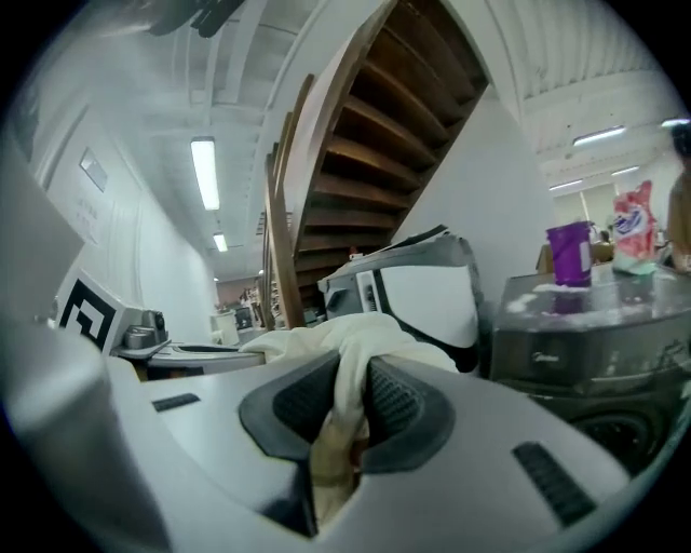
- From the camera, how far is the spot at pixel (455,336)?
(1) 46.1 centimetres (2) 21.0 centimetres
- (1) 46.1 centimetres
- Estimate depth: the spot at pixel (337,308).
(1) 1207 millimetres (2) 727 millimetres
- (2) 727 millimetres
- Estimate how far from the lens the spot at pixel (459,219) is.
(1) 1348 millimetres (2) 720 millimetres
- (1) 1348 millimetres
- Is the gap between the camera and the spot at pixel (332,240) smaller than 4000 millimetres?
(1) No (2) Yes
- (2) Yes
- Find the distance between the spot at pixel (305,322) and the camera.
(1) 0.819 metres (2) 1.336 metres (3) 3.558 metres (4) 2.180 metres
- (2) 1.336 metres
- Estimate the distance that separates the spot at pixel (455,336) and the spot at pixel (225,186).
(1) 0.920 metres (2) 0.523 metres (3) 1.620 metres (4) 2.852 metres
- (4) 2.852 metres
